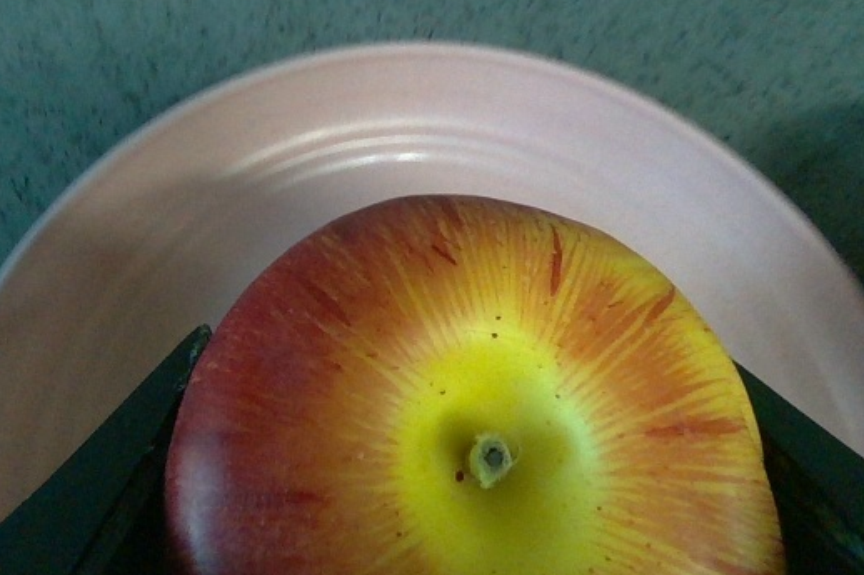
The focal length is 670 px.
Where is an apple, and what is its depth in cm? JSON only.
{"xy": [461, 390], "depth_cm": 6.8}
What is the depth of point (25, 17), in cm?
21.1
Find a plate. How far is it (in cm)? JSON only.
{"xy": [154, 244], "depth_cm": 15.6}
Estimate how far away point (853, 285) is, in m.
0.151
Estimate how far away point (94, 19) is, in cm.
21.2
